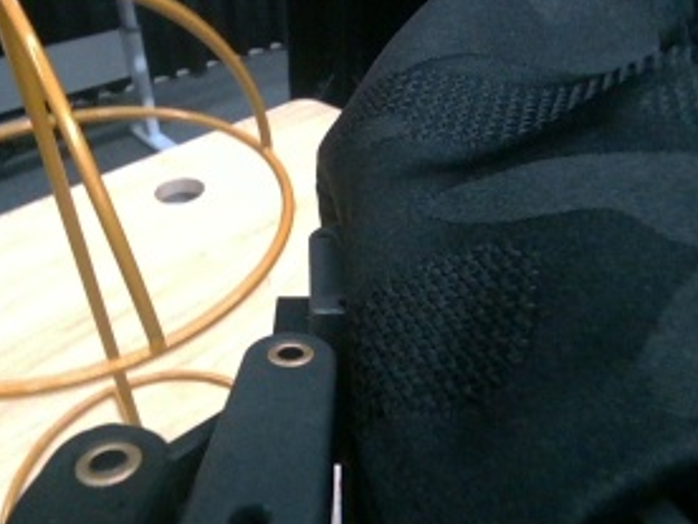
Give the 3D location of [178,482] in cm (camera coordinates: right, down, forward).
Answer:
(-1.9, 2.5, 6.1)

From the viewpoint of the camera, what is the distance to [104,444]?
60mm

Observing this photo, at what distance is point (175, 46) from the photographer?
7.594 ft

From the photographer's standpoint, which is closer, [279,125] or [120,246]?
[120,246]

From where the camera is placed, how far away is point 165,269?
1.458 feet

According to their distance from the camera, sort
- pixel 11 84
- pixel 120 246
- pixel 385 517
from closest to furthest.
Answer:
pixel 385 517, pixel 120 246, pixel 11 84

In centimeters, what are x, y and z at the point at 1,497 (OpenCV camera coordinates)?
(-19.1, 13.0, 29.0)

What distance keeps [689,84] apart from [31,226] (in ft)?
1.757

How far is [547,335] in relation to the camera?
0.065m

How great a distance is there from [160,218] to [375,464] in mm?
472

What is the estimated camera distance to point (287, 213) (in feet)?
0.650

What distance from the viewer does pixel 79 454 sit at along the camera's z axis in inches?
2.29

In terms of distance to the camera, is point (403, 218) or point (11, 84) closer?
point (403, 218)

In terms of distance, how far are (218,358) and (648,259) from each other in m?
0.339

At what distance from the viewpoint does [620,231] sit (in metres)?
0.066

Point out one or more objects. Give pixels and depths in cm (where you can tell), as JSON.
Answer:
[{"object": "black cloth", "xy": [585, 259], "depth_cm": 6.6}, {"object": "wire stand", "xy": [29, 234]}]

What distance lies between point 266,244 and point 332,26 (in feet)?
3.956

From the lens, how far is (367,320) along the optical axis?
3.01 inches
